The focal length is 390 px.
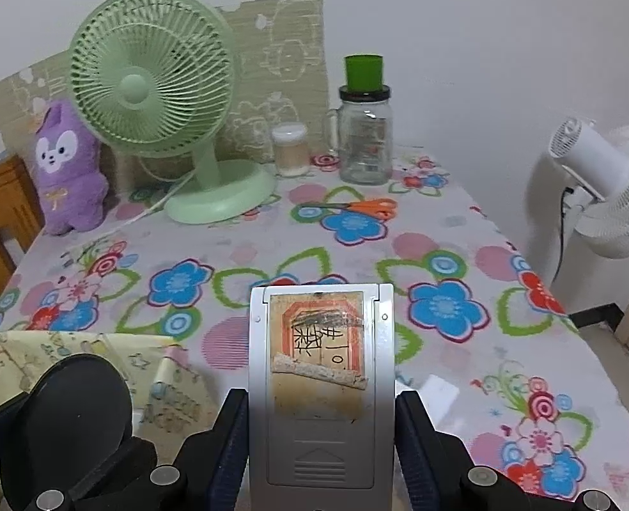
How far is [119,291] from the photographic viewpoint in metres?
0.430

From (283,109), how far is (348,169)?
0.550 feet

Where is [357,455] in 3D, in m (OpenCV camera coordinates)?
(0.012, 0.055, 0.098)

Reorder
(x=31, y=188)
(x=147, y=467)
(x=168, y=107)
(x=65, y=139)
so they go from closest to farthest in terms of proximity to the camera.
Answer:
(x=147, y=467), (x=168, y=107), (x=65, y=139), (x=31, y=188)

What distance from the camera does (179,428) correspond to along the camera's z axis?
21.3cm

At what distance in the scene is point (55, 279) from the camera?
1.531ft

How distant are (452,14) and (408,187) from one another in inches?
13.21

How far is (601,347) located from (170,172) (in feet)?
4.706

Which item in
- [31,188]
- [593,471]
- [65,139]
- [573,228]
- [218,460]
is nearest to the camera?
[218,460]

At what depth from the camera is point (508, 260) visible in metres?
0.413

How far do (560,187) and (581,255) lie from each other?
0.300 meters

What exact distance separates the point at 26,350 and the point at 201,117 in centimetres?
30.2

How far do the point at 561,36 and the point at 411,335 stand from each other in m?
0.693

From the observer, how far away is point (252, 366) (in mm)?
112

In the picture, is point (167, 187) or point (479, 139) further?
point (479, 139)

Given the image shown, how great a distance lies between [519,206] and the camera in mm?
813

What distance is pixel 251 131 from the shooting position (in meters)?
0.644

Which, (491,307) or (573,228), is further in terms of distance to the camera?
(573,228)

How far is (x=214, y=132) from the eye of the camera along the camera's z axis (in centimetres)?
44.6

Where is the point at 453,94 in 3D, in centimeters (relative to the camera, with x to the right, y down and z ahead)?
(24.9, -29.9, 64.8)

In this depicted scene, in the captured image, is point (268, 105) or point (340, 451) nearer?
point (340, 451)

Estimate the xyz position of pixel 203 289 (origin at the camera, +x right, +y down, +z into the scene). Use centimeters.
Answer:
(-12.1, 3.5, 41.8)

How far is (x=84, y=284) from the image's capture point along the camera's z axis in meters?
0.447
